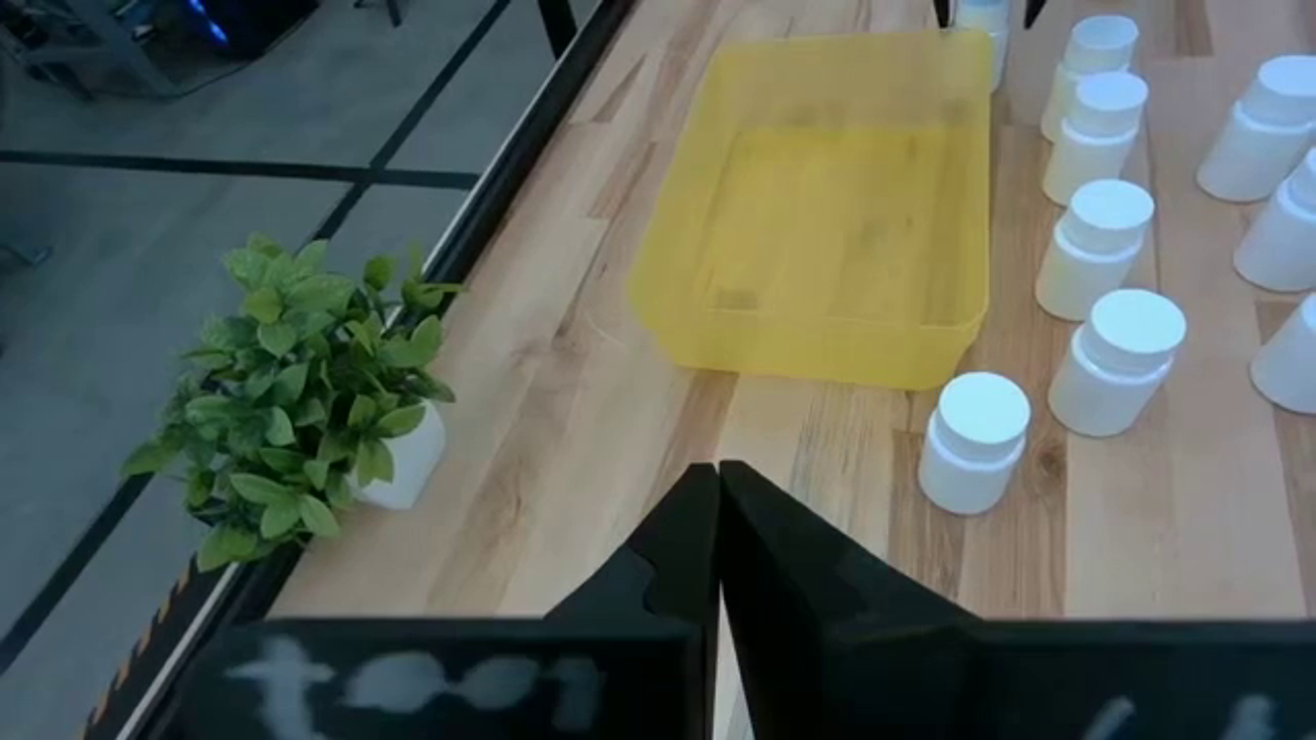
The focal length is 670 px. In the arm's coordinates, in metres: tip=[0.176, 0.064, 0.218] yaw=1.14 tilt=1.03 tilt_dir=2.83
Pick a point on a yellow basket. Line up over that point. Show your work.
Yellow basket: at (811, 274)
Going straight down, the gripper lands: below the image
Gap right in the image ≈ 0.044 m
Gap up in the image ≈ 0.267 m
Image right, in the arm's axes = (cos(yaw), sin(yaw)) = (cos(1.14), sin(1.14)) = (0.418, 0.909)
Image up, in the arm's axes = (-sin(yaw), cos(yaw)) = (-0.909, 0.418)
Move = gap right × image right + gap up × image up = 0.044 × (0.418, 0.909) + 0.267 × (-0.909, 0.418) = (-0.224, 0.152) m
Target = tip + move = (0.176, 0.064) + (-0.224, 0.152) = (-0.048, 0.216) m
Distance to move = √((-0.224)² + 0.152²) = 0.271 m
Lined up before the move (within 0.02 m)? 0.271 ≥ 0.02, so no
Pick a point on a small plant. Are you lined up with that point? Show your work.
Small plant: at (309, 383)
Going straight down, the gripper lands: below the image
Gap right in the image ≈ -0.208 m
Gap up in the image ≈ 0.141 m
Image right, in the arm's axes = (cos(yaw), sin(yaw)) = (cos(1.14), sin(1.14)) = (0.418, 0.909)
Image up, in the arm's axes = (-sin(yaw), cos(yaw)) = (-0.909, 0.418)
Move = gap right × image right + gap up × image up = -0.208 × (0.418, 0.909) + 0.141 × (-0.909, 0.418) = (-0.215, -0.130) m
Target = tip + move = (0.176, 0.064) + (-0.215, -0.130) = (-0.039, -0.066) m
Distance to move = √((-0.215)² + (-0.130)²) = 0.251 m
Lined up (within 0.02 m)? 0.251 ≥ 0.02, so no
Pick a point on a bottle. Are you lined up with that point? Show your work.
Bottle: at (1131, 336)
Going straight down, the gripper lands: below the image
Gap right in the image ≈ 0.164 m
Gap up in the image ≈ 0.136 m
Image right, in the arm's axes = (cos(yaw), sin(yaw)) = (cos(1.14), sin(1.14)) = (0.418, 0.909)
Image up, in the arm's axes = (-sin(yaw), cos(yaw)) = (-0.909, 0.418)
Move = gap right × image right + gap up × image up = 0.164 × (0.418, 0.909) + 0.136 × (-0.909, 0.418) = (-0.055, 0.206) m
Target = tip + move = (0.176, 0.064) + (-0.055, 0.206) = (0.121, 0.270) m
Distance to move = √((-0.055)² + 0.206²) = 0.213 m
Lined up (within 0.02 m)? 0.213 ≥ 0.02, so no
